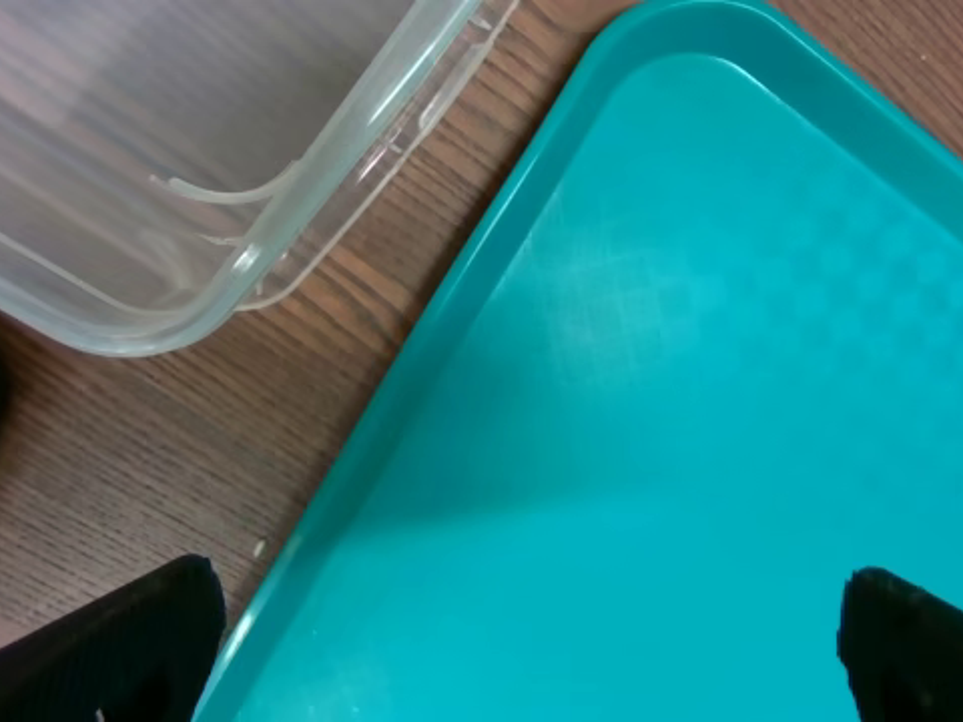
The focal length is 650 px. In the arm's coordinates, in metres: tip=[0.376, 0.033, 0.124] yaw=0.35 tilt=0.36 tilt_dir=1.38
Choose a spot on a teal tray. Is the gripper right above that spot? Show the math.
Teal tray: pixel (769, 372)
Where the gripper would land: (459, 408)
Gap right in the image: about 0.112 m
Gap up in the image: about 0.010 m
Image right, in the arm's axes = (cos(yaw), sin(yaw)) = (cos(0.35), sin(0.35)) = (0.939, 0.343)
Image up, in the arm's axes = (-sin(yaw), cos(yaw)) = (-0.343, 0.939)
Move = gap right * image right + gap up * image up = 0.112 * (0.939, 0.343) + 0.010 * (-0.343, 0.939) = (0.102, 0.048) m
New position = tip + move = (0.376, 0.033) + (0.102, 0.048) = (0.478, 0.081) m
Distance to move = sqrt(0.102^2 + 0.048^2) = 0.113 m
Lined up (within 0.02 m)? 0.113 >= 0.02, so no
